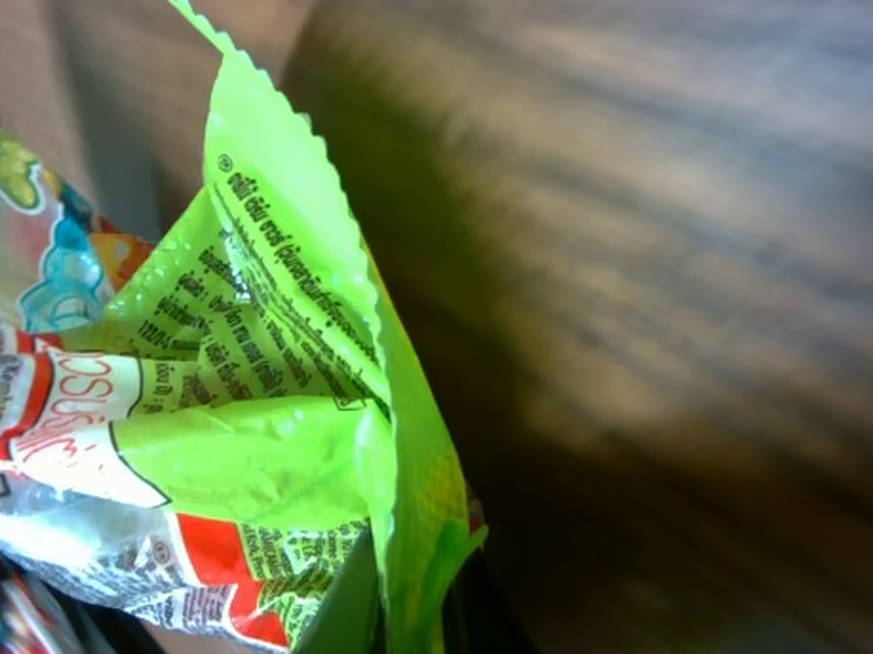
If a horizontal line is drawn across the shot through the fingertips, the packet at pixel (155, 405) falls above it.
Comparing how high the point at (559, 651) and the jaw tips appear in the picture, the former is lower.
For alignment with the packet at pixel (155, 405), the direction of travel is left.
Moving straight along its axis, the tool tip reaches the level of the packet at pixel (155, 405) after 2.4 cm.
